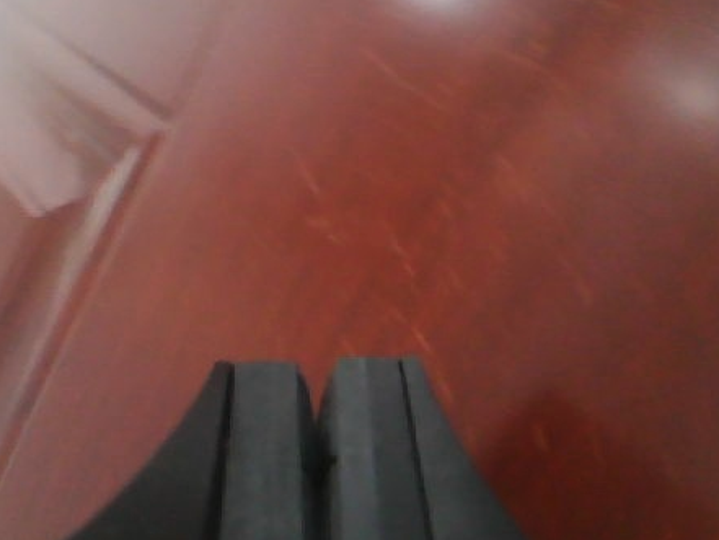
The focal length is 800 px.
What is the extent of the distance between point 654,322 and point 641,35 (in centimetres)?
5.3

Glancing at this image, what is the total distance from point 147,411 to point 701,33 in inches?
6.11

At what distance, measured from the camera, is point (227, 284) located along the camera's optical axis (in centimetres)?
19.9

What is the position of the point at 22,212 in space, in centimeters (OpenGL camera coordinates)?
(-10.8, 1.8, -25.2)

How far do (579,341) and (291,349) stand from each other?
0.221ft

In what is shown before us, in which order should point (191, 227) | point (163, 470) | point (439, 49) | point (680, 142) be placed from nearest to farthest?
point (163, 470) → point (680, 142) → point (439, 49) → point (191, 227)

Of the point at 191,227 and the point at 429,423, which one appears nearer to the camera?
the point at 429,423

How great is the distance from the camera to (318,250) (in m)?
0.184

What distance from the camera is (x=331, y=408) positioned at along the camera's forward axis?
3.98 inches

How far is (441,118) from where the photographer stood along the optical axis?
0.559 ft

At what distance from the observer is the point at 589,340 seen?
0.490 ft

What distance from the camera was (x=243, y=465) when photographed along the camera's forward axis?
89 millimetres

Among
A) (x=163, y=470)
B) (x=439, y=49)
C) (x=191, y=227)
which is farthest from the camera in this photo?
(x=191, y=227)

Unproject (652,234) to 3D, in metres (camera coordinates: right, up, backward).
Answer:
(0.051, 0.006, -0.145)

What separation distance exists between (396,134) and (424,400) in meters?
0.087

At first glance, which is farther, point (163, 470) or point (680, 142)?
point (680, 142)

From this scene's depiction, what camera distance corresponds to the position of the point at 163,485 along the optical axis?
83 millimetres

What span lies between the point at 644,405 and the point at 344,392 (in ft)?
0.216

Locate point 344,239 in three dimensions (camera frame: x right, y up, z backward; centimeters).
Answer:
(-0.3, 0.7, -18.1)

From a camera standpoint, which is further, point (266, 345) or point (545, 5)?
point (266, 345)

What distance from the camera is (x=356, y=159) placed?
0.181m

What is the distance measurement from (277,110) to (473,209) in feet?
0.197

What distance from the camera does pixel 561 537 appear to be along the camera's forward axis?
0.151m
